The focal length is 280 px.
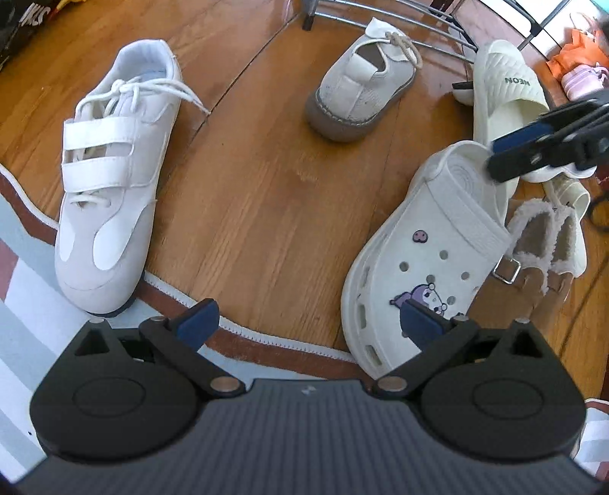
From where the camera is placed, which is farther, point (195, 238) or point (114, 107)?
point (195, 238)

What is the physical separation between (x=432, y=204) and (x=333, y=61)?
294 millimetres

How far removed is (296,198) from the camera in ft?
0.96

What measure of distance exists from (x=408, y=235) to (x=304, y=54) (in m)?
0.32

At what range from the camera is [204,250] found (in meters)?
0.25

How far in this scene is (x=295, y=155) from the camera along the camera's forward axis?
1.007 feet

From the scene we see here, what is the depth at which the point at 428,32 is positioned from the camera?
0.50m

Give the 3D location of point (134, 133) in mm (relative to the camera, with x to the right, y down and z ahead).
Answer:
(-134, -82, 177)

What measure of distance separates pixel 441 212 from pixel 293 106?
0.22m

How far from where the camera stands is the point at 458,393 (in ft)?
0.18

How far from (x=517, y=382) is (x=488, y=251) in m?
0.19

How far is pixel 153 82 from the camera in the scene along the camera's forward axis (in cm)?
18.3

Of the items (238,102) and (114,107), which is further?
(238,102)

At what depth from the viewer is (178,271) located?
23.7 cm

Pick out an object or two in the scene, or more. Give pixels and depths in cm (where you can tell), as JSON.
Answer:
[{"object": "white clog", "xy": [430, 259], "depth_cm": 22.0}, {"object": "wooden floor", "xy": [259, 198], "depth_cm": 28.1}, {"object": "mesh lace-up shoe", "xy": [362, 95]}, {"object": "striped rug", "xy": [23, 304]}, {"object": "fleece-lined sandal", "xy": [540, 259]}, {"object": "cream slide", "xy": [506, 99], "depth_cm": 27.2}]

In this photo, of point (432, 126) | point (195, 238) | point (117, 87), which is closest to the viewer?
point (117, 87)

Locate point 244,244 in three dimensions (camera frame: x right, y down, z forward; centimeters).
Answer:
(-6.0, 0.4, 26.2)

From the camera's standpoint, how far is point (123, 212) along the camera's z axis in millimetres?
185
